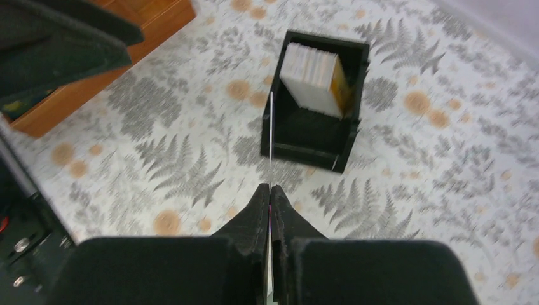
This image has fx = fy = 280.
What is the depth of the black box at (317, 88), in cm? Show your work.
Actual size ≈ 17.8 cm
Opposite edges: (305, 163), (326, 38)
Apparent size = sqrt((326 - 305)^2 + (163 - 38)^2) = 127 px
Distance from the camera = focal length * actual size / apparent size = 280 * 17.8 / 127 = 39.2 cm
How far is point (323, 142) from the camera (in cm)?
42.1
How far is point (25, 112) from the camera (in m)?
0.417
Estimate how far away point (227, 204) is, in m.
0.404
